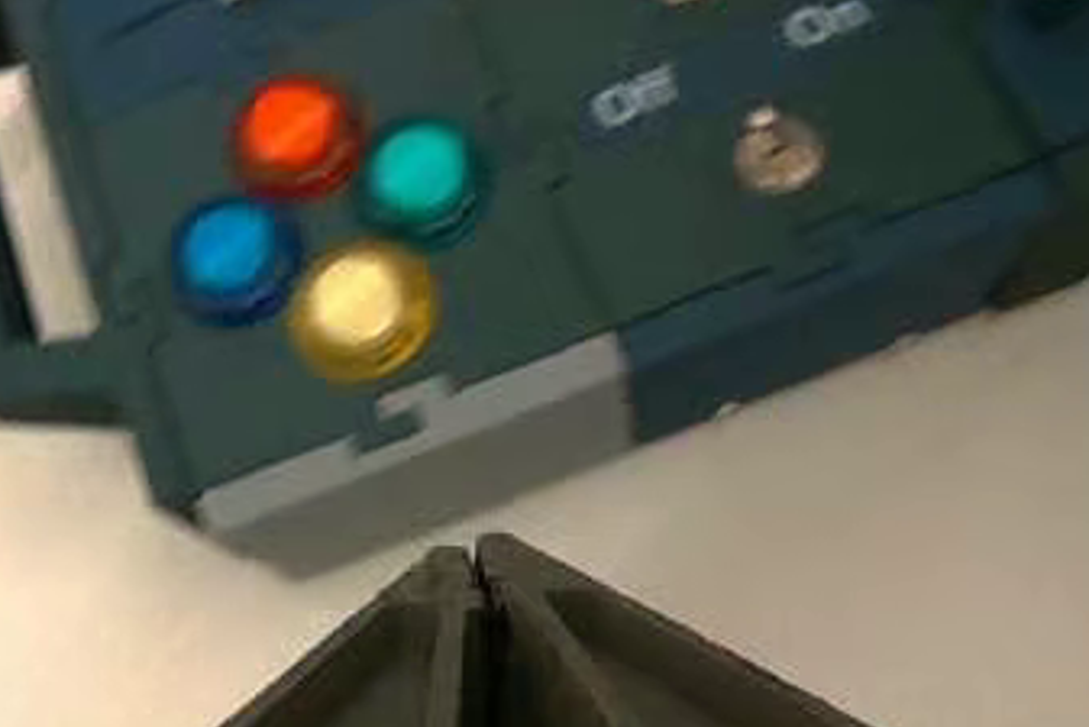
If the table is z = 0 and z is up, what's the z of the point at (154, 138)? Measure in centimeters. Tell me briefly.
Its height is 8.7 centimetres.
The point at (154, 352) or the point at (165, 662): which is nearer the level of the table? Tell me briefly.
The point at (165, 662) is lower.
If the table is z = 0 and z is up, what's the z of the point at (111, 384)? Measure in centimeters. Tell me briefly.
Its height is 8.7 centimetres.
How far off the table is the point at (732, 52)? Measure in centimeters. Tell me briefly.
Its height is 8.6 centimetres.
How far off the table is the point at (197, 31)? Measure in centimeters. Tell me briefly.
Its height is 8.7 centimetres.
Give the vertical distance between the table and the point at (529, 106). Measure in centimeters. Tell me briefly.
It's 8.6 centimetres up.
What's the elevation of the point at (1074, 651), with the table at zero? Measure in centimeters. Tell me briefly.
It's 0.0 centimetres up.
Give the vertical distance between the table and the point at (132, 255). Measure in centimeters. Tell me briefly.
It's 8.7 centimetres up.
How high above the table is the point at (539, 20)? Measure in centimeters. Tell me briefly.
It's 8.6 centimetres up.
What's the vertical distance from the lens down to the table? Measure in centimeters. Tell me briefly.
The camera is at 38.2 centimetres.
